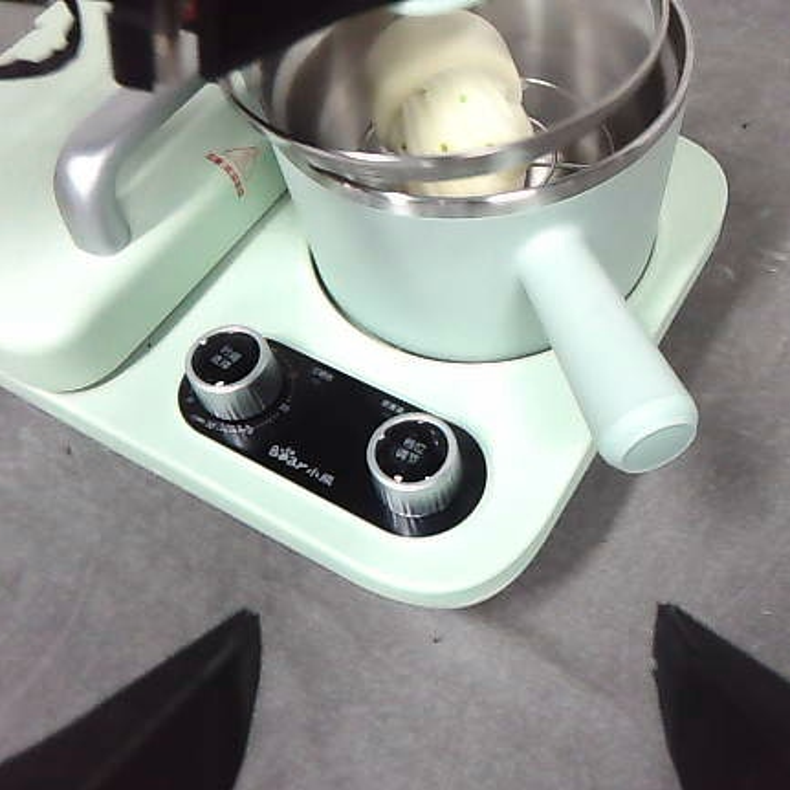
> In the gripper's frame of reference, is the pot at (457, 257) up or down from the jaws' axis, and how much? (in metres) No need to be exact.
up 0.03 metres
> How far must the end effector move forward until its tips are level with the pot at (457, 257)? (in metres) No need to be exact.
0.18 metres
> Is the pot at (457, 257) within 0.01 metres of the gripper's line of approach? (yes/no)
no
